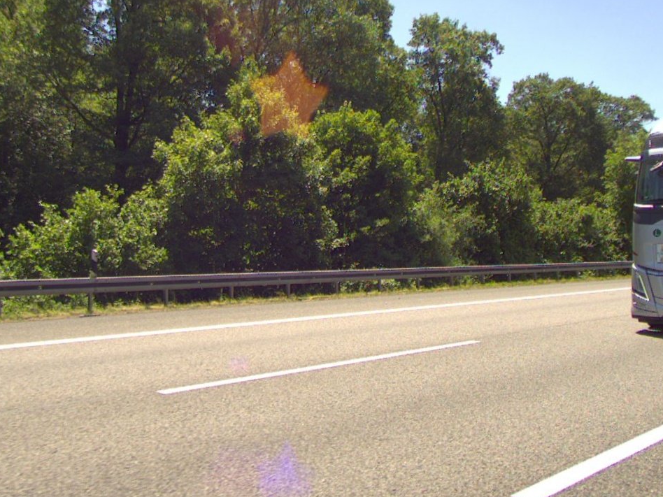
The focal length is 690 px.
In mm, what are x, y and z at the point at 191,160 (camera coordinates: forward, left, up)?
(21151, 4351, 2624)

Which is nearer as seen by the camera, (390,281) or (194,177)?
(194,177)

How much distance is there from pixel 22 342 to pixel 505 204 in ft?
89.5

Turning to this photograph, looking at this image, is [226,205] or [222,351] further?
[226,205]

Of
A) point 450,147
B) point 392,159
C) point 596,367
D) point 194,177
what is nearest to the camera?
point 596,367

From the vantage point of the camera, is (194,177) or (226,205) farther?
(226,205)

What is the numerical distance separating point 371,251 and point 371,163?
372 cm

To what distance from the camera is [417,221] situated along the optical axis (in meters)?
29.6

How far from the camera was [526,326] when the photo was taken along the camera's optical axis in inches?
501

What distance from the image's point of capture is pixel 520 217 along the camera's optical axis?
34167 millimetres

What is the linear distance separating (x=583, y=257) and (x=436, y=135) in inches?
1770

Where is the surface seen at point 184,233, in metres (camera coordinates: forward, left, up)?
(22.17, 4.78, 0.46)

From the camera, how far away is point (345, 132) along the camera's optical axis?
30883 mm

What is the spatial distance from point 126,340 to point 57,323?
2524mm

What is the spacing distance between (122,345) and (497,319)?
736 cm

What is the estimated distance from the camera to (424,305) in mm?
16619

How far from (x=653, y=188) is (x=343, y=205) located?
18601mm

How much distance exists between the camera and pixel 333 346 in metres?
9.83

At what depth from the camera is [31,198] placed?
34.0m

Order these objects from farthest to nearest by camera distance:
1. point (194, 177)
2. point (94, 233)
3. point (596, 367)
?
point (194, 177), point (94, 233), point (596, 367)

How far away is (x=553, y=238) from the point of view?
3684cm

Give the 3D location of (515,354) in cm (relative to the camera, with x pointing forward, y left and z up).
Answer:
(959, -238, -134)

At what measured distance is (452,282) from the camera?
80.6 ft
